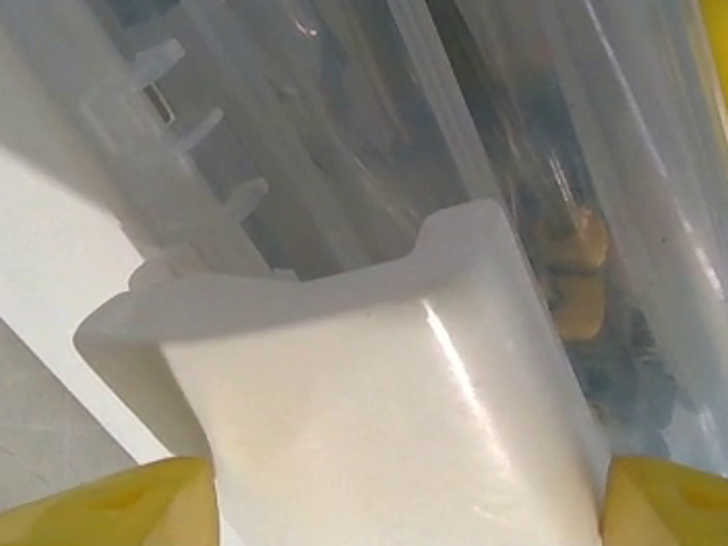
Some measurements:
Checking: how far is the white plastic latch at <377, 464> from my camera right now, in cm? Leave out the unit.
8.8
In which direction and by how much should the end effector translate sideways to align with the white plastic latch at <377, 464>, in cm? Leave out the unit. Count right as positive.
-0.4
Gripper-frame vertical error to the white plastic latch at <377, 464>, in cm? Leave out the unit. Use signs: + is down.
-0.7
